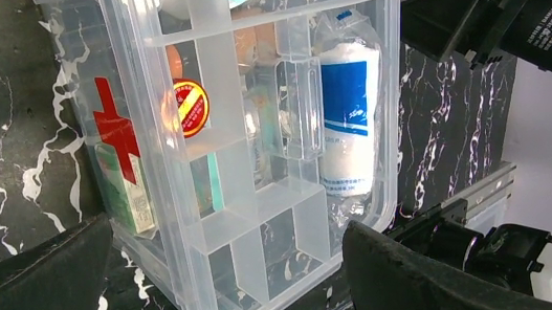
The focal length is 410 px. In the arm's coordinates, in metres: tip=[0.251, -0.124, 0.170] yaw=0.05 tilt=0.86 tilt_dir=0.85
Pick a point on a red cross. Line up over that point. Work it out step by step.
Red cross: pixel (116, 131)
Spot straight below the gripper: (184, 204)
Error right in the image ≈ -0.001 m
Error up in the image ≈ 0.022 m
Image right, in the arm's axes = (cos(yaw), sin(yaw)) = (cos(0.05), sin(0.05)) = (0.999, 0.050)
Image up, in the arm's axes = (-sin(yaw), cos(yaw)) = (-0.050, 0.999)
Move = error right × image right + error up × image up = -0.001 × (0.999, 0.050) + 0.022 × (-0.050, 0.999) = (-0.002, 0.022) m
Goal = tip + move = (0.251, -0.124) + (-0.002, 0.022) = (0.249, -0.102) m
Length of the move = √((-0.002)² + 0.022²) = 0.022 m
Lined up already (within 0.02 m)? 0.022 ≥ 0.02, so no
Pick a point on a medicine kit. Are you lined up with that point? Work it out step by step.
Medicine kit: pixel (228, 49)
Spot straight below the gripper: (184, 204)
Error right in the image ≈ 0.024 m
Error up in the image ≈ 0.062 m
Image right, in the arm's axes = (cos(yaw), sin(yaw)) = (cos(0.05), sin(0.05)) = (0.999, 0.050)
Image up, in the arm's axes = (-sin(yaw), cos(yaw)) = (-0.050, 0.999)
Move = error right × image right + error up × image up = 0.024 × (0.999, 0.050) + 0.062 × (-0.050, 0.999) = (0.021, 0.063) m
Goal = tip + move = (0.251, -0.124) + (0.021, 0.063) = (0.272, -0.061) m
Length of the move = √(0.021² + 0.063²) = 0.066 m
Lined up (within 0.02 m)? 0.066 ≥ 0.02, so no
